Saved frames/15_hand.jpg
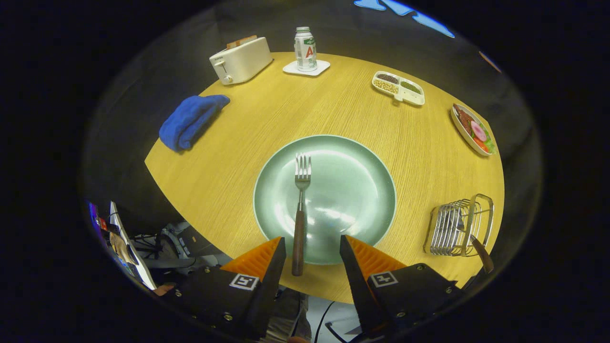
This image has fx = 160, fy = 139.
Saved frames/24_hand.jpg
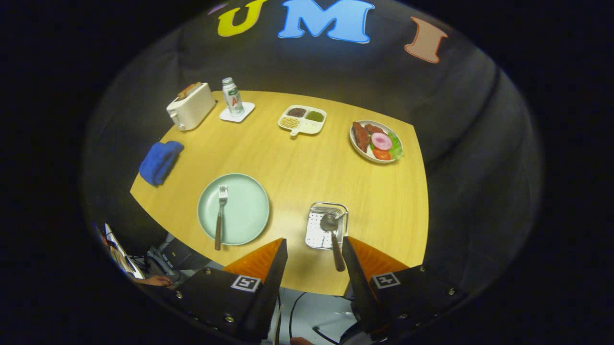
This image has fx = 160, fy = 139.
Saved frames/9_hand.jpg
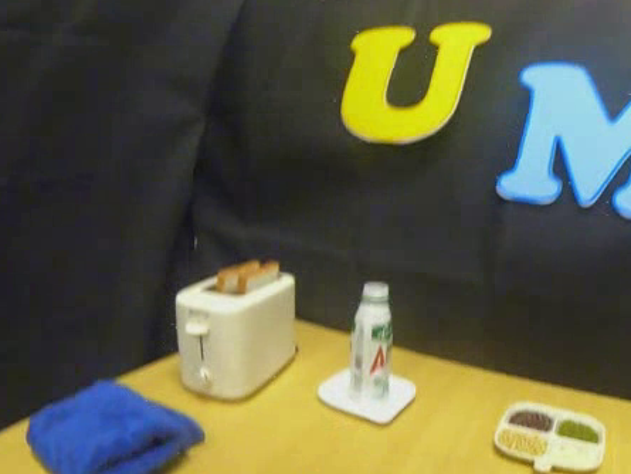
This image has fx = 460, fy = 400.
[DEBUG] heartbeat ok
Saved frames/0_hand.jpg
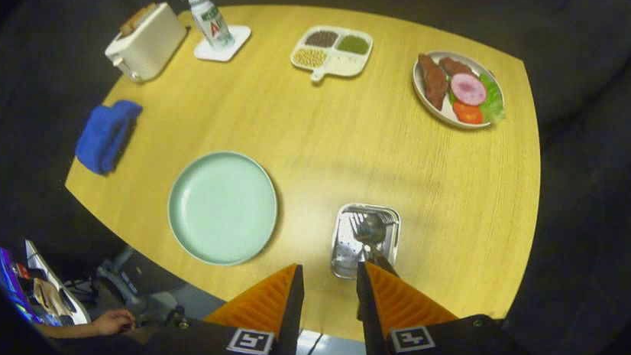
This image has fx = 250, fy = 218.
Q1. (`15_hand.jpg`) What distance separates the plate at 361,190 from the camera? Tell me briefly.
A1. It's 22.8 centimeters away.

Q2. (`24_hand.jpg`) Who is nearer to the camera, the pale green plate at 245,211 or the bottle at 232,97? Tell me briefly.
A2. The pale green plate is closest.

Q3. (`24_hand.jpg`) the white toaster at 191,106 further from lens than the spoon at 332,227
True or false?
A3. true

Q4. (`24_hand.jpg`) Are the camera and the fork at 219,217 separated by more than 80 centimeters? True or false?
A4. false

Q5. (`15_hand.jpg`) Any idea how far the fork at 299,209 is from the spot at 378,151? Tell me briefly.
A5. Somewhere around 18.1 centimeters.

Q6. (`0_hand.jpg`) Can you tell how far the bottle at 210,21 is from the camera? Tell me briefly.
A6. It's 42.1 centimeters away.

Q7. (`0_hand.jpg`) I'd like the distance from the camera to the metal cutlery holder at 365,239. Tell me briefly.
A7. I'd estimate 35.2 centimeters.

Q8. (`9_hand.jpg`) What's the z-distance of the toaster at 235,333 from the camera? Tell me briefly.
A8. That's 68.1 centimeters.

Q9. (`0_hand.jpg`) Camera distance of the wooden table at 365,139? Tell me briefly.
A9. The depth is 42.2 centimeters.

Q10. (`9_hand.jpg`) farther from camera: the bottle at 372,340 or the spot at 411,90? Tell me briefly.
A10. I'd go with the spot at 411,90.

